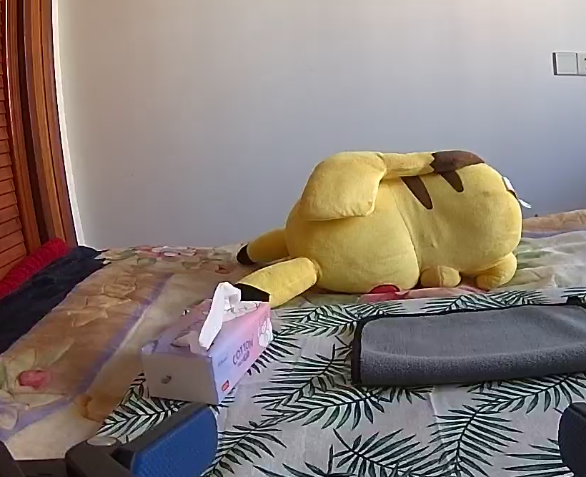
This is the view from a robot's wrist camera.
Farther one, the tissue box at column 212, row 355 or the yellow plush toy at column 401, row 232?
yellow plush toy
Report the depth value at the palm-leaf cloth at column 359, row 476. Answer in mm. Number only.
364
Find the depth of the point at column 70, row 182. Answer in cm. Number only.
193.2
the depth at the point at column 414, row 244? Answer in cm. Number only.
80.1
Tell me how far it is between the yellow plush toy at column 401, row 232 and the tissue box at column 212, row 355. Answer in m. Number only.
0.410
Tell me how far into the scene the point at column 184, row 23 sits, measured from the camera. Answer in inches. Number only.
69.0
